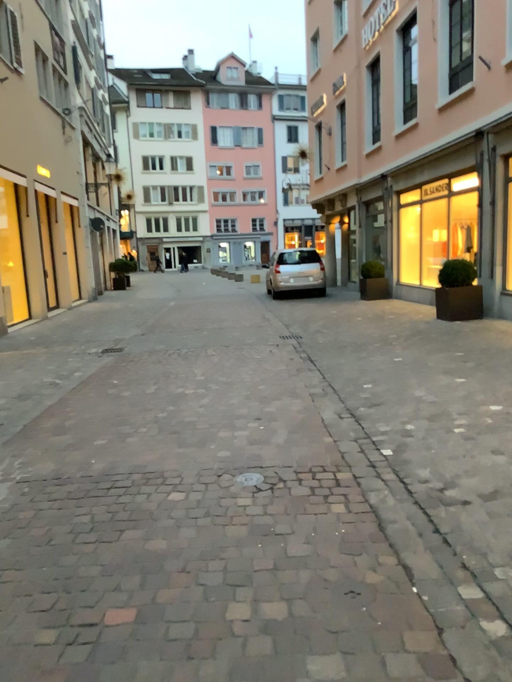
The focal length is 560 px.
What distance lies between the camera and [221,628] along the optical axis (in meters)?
2.00

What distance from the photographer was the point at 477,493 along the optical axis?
9.81ft

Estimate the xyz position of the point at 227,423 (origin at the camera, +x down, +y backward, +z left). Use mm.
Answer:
(719, -4484, 225)

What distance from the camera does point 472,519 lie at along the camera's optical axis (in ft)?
8.89

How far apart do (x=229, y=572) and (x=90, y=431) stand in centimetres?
236

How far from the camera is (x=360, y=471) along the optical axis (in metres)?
3.43

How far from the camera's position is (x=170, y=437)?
13.8 ft

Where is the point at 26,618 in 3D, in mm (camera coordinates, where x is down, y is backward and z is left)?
(1072, -2117, 859)

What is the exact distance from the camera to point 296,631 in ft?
6.48

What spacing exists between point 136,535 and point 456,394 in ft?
10.5

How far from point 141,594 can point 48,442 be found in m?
2.29

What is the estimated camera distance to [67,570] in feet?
8.00

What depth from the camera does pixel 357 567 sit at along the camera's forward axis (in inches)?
93.3

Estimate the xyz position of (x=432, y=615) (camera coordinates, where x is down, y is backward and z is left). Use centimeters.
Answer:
(103, -205, -64)

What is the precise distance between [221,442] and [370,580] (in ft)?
6.35

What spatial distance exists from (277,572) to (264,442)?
1692 mm

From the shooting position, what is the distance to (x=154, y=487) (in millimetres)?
3285
